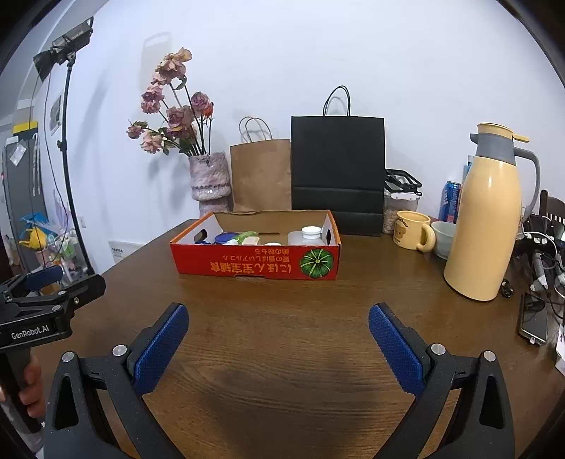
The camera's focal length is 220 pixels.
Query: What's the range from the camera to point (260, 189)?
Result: 64.1 cm
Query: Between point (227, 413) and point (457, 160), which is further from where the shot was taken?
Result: Point (457, 160)
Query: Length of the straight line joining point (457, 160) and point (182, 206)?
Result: 103.7 cm
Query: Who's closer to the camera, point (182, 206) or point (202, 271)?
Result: Point (202, 271)
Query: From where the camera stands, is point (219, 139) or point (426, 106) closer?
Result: Point (426, 106)
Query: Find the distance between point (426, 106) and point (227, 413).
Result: 83.9 cm
